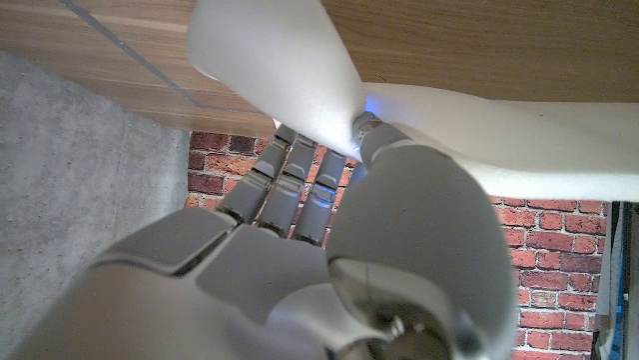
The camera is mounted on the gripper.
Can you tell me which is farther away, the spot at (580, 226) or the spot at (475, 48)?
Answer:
It's the spot at (580, 226).
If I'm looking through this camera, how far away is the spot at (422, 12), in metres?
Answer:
Around 0.217m.
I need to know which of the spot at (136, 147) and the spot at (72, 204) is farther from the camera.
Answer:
I'd go with the spot at (136, 147).
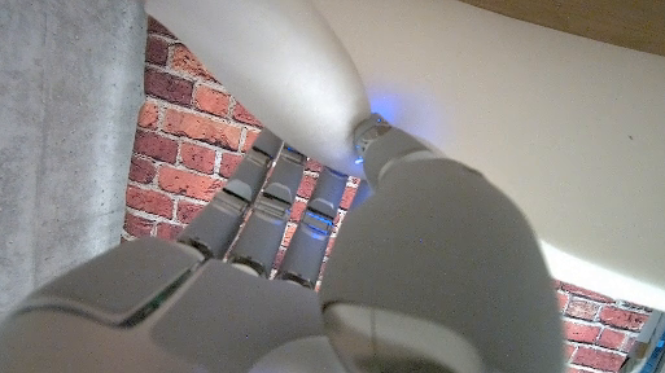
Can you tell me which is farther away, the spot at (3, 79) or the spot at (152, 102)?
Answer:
It's the spot at (152, 102).
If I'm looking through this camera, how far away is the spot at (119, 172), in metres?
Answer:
Around 0.794m.
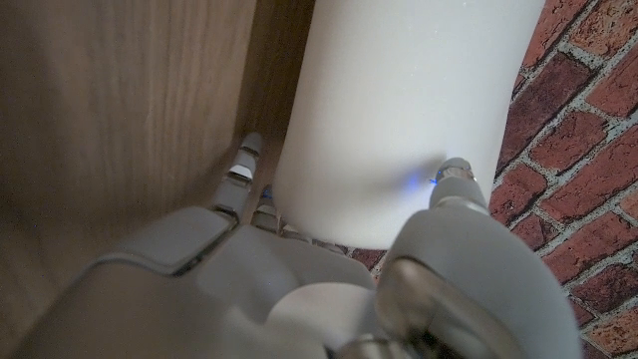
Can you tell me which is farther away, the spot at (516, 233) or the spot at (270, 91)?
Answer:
It's the spot at (516, 233).
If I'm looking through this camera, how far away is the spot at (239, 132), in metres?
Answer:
Around 0.176m.
